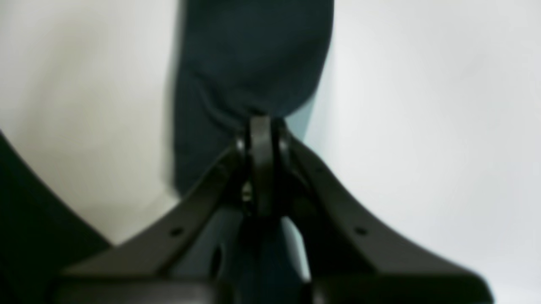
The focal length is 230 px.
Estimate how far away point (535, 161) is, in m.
0.161
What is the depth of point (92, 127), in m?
0.181
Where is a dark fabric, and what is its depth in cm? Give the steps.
Position in the image: (256, 41)
Edge pixels: (175, 97), (308, 97)
Size in the image = 308 − 175 = 133 px
True size ≈ 9.6 cm
Distance from the camera = focal length × true size ÷ size in the image = 230 × 9.6 ÷ 133 = 16.6 cm
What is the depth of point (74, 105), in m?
0.184
